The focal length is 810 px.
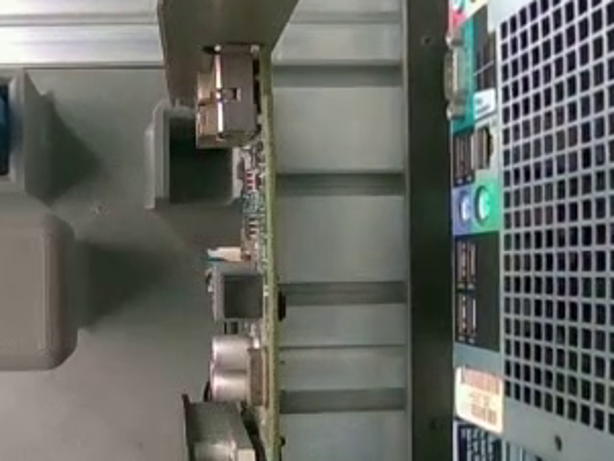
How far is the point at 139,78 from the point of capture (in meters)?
0.29

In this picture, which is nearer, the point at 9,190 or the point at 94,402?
the point at 9,190

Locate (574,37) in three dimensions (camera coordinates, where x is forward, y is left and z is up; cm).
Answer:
(21.7, -6.6, 4.8)

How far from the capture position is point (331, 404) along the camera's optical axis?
29.7 centimetres

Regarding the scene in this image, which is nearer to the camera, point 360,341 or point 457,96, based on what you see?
point 457,96

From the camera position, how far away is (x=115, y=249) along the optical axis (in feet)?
0.92

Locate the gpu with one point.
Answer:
(258, 274)

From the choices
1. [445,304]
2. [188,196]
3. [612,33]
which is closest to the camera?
[612,33]

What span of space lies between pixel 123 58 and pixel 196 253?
76 mm

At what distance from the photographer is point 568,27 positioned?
0.705ft

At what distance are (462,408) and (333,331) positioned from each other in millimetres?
53

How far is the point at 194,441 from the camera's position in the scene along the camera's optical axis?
0.14 m

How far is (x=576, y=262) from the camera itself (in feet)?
0.70

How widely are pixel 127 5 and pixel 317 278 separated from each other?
0.12m

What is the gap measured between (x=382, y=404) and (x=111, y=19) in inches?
6.78

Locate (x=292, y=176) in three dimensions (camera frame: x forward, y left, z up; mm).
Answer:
(299, 6, 19)

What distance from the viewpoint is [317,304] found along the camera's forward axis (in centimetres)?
29.8

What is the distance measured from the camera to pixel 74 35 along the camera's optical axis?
287mm
